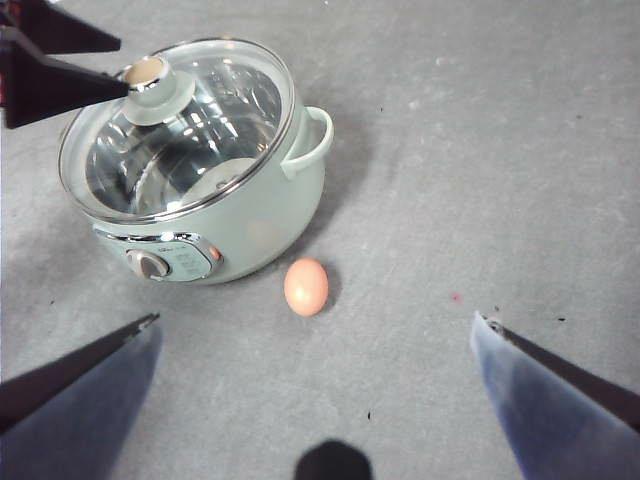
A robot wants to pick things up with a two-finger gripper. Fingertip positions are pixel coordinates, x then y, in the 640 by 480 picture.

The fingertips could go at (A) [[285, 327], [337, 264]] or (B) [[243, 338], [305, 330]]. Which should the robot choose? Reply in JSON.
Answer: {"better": "A", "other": "misses"}

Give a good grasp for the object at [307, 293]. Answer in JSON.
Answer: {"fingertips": [[280, 294], [340, 290]]}

